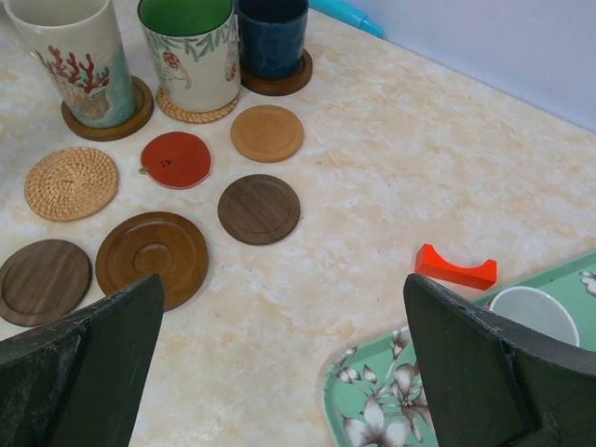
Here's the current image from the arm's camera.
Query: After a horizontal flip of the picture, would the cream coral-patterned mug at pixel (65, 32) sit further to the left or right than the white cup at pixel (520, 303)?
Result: Right
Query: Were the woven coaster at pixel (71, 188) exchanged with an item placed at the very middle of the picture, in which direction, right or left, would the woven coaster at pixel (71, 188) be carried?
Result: Right
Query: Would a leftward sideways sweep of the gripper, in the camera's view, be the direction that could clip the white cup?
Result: No
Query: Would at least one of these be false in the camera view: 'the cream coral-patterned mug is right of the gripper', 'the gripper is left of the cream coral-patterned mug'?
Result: Yes
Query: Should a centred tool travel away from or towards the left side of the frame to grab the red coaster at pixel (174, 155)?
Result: Towards
